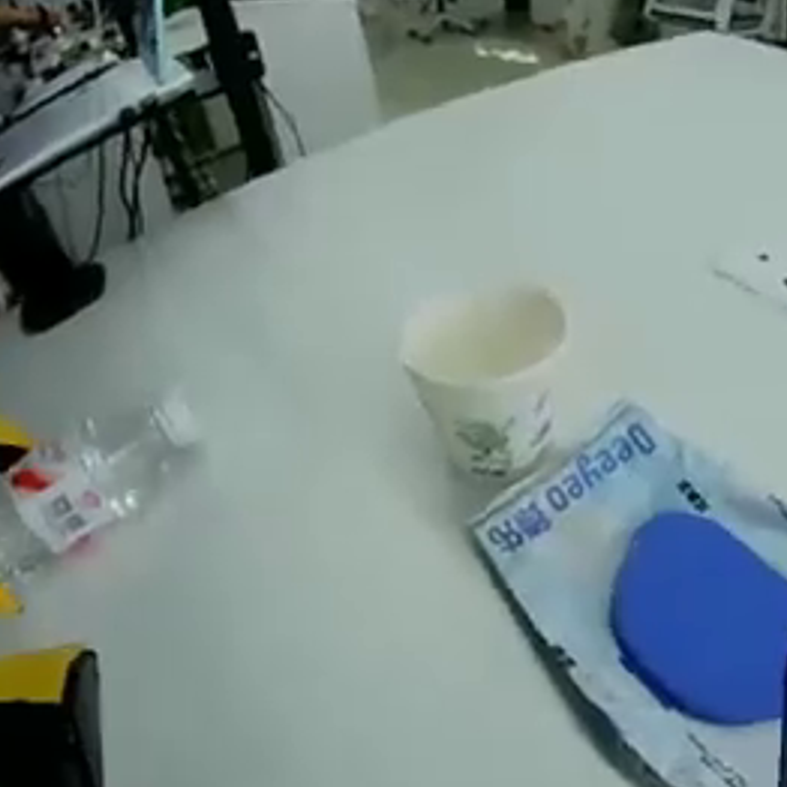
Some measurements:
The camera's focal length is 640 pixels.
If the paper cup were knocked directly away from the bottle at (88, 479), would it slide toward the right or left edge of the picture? right
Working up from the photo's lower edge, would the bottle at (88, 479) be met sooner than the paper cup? yes
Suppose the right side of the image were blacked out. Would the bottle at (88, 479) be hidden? no
